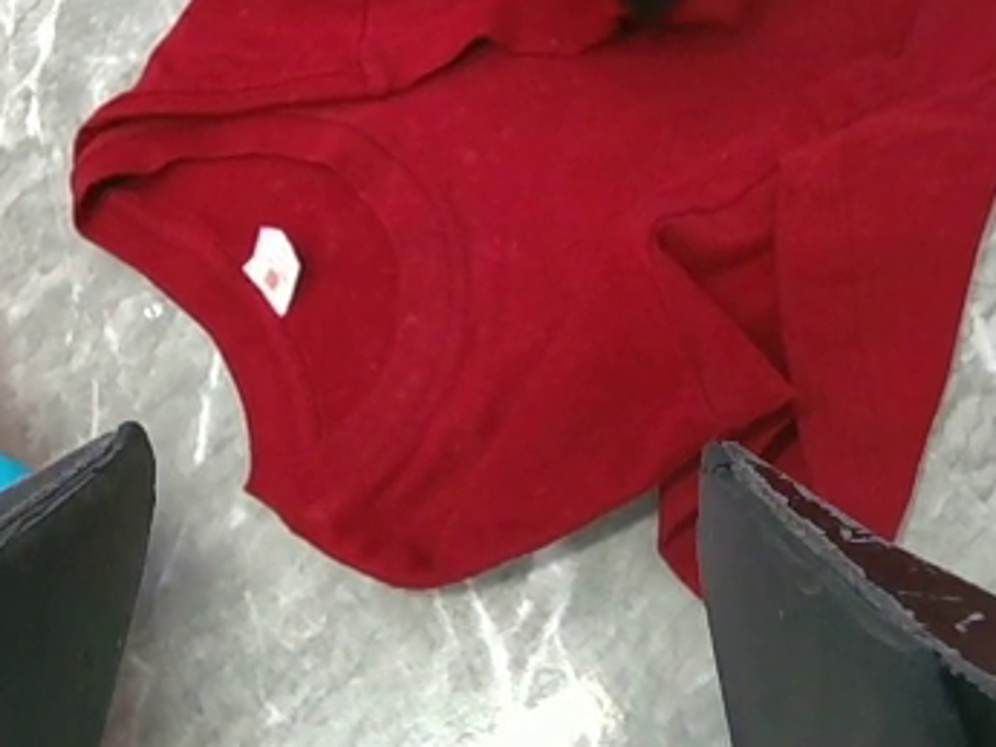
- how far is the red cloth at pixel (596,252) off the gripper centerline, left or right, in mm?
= right: 48
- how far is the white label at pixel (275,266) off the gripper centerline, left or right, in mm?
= left: 68
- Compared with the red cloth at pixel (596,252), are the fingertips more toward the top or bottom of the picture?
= bottom
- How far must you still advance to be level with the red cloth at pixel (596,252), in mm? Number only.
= 192
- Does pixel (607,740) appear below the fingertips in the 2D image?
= yes
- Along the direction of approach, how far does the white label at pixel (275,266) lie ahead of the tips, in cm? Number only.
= 20
